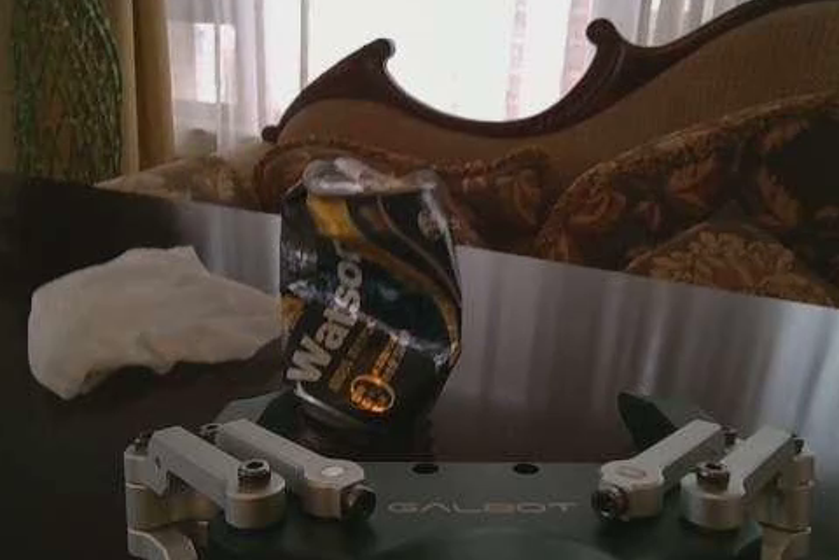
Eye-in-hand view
1. Measure the white tissue for me, longest side. No need to be exact.
102 millimeters
2. how far away is the white tissue from the camera in this shot
No need to be exact.
307 millimeters
